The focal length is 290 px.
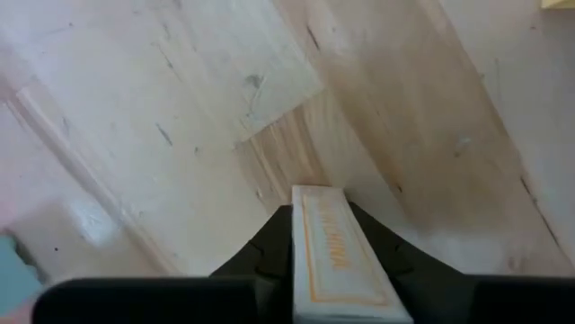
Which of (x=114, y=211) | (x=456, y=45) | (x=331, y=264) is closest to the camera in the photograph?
(x=331, y=264)

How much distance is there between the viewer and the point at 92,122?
109 mm

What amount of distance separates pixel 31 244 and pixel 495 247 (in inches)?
7.37

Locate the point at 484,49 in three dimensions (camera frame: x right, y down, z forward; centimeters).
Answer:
(6.1, -3.6, 9.0)

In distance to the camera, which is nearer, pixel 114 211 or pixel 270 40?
pixel 270 40

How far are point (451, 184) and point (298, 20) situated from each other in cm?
7.6

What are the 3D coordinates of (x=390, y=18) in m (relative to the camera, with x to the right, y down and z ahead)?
(0.032, -0.046, 0.091)

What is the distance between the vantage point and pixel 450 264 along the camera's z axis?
10.7cm

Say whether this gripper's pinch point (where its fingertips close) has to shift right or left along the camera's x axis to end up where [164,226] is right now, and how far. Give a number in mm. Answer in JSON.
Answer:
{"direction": "left", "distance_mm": 60}

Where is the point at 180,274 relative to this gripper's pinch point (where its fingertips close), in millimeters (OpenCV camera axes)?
(-56, 26, 11)

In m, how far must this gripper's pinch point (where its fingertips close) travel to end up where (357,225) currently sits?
0.03

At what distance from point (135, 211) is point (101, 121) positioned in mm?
37

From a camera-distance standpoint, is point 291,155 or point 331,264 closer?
point 331,264

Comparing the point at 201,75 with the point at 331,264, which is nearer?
the point at 331,264

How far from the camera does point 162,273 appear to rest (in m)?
0.12

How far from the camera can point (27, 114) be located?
0.364ft

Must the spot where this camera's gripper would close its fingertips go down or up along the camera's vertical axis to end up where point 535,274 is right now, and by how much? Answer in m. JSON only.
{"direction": "down", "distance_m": 0.021}

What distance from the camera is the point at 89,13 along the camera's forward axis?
3.93 inches

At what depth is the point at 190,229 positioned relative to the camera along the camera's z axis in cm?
11.5

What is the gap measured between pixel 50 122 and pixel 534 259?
18.7cm

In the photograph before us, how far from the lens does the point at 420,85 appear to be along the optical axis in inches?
3.72

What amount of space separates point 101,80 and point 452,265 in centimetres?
14.6

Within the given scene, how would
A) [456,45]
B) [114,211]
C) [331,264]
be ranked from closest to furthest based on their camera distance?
1. [331,264]
2. [456,45]
3. [114,211]

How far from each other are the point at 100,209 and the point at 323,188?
0.297 ft

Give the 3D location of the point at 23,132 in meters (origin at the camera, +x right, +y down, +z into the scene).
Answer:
(-0.104, -0.013, 0.113)

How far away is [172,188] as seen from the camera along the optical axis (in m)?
0.11

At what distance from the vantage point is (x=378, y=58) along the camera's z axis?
94 millimetres
